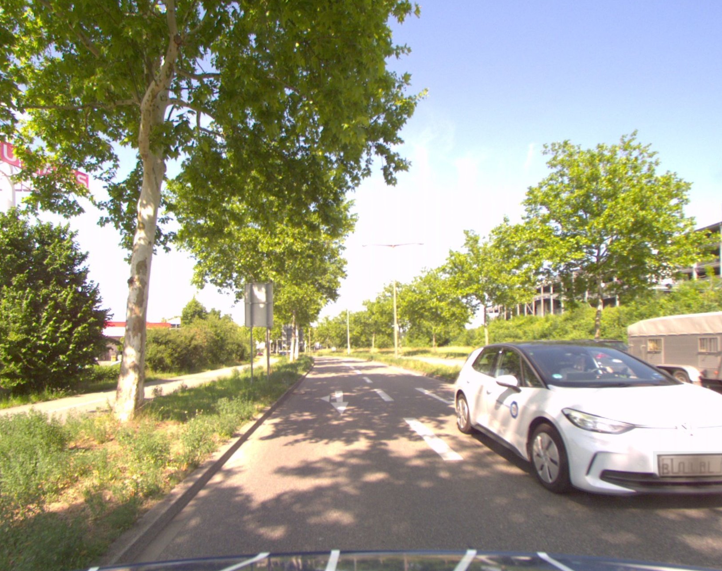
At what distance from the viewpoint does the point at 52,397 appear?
12595 mm

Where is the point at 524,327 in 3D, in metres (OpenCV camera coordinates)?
(25.10, 6.80, 63.71)

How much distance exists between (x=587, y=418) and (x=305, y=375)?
18.1m

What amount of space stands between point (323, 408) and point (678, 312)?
3546 cm

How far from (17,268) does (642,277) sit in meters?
28.4

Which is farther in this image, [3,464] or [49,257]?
[49,257]

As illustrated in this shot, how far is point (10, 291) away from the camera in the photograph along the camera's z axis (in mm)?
13025

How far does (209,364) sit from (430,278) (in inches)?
1122

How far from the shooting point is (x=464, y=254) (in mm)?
39622

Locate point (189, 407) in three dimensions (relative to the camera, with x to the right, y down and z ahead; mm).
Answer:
(-4766, 3345, 10476)

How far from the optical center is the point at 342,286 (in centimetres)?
3829

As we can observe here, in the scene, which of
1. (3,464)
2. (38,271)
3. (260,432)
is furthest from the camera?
(38,271)

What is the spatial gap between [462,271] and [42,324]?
32152mm

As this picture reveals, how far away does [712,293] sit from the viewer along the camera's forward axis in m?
36.8

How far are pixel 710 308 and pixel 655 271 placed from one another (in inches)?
559

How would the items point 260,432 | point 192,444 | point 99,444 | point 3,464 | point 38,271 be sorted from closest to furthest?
point 3,464
point 192,444
point 99,444
point 260,432
point 38,271

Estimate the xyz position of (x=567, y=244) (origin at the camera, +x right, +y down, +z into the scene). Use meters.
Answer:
(10.90, -2.04, 22.84)

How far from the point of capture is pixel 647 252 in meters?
21.7

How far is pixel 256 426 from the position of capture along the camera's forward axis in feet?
24.6

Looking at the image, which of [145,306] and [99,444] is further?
[145,306]

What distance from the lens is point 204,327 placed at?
3413 centimetres

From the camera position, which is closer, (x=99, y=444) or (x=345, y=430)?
(x=99, y=444)

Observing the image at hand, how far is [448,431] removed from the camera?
24.4 feet
